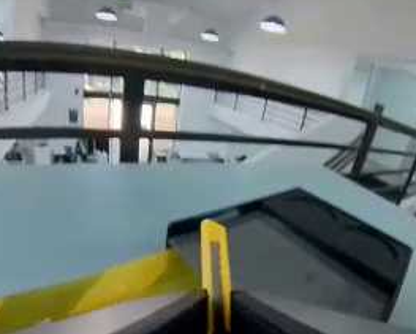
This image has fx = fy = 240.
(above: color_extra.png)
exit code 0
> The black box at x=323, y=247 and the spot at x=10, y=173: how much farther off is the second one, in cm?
17.8
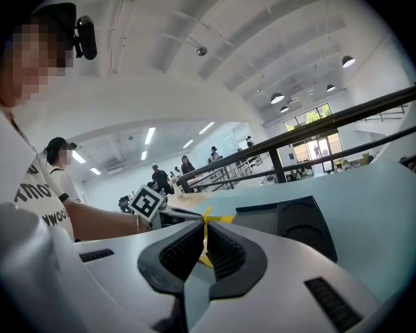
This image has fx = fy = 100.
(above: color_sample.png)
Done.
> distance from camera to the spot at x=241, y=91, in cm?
355.2
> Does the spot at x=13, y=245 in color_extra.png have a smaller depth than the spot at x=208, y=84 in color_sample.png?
yes
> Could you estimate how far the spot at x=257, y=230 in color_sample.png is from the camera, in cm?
21.7
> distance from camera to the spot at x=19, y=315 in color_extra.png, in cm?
15.5
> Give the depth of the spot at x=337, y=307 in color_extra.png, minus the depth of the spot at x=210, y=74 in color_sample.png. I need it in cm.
-233.9
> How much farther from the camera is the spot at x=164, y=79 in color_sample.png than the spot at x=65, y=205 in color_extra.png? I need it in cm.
148.8
